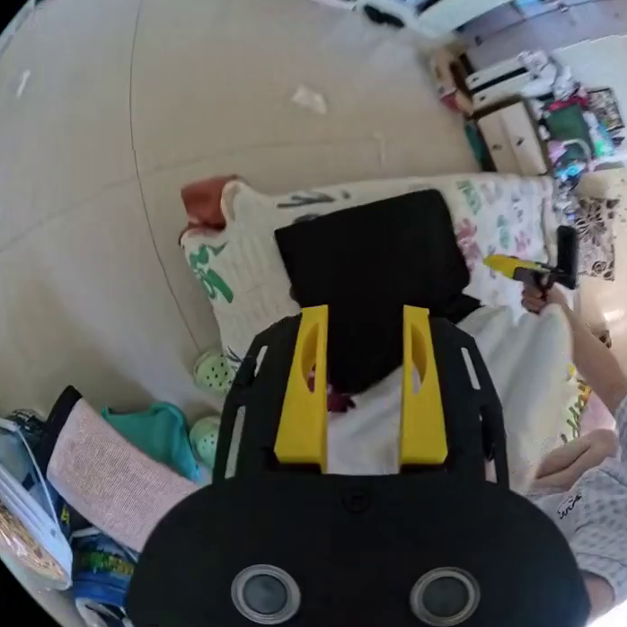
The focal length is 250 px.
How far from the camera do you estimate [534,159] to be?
1015 mm

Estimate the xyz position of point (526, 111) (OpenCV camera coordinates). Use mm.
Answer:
(1296, -1316, 880)

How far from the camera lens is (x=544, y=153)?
955mm

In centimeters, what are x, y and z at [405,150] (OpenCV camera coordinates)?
(42.1, -80.3, 101.6)

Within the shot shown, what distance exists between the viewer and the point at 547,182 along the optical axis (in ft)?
3.153

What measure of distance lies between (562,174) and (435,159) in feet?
3.403

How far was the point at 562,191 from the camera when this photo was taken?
3.255 feet

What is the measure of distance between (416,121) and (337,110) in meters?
0.533

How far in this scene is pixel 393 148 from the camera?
0.985 meters

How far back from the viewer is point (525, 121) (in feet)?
3.040

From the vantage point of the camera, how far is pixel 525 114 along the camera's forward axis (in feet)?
2.937

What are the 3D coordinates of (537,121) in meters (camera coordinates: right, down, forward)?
(1.416, -1.294, 0.900)

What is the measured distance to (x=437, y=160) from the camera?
112.8 centimetres

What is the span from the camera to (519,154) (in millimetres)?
1082
